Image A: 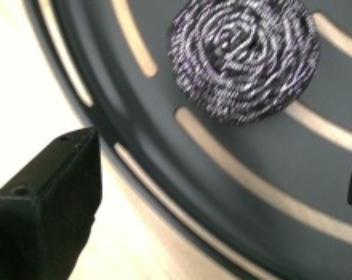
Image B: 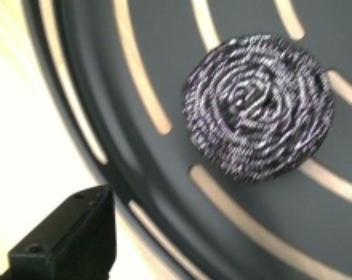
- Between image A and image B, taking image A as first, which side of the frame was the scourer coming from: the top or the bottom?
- the top
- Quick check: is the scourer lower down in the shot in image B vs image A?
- yes
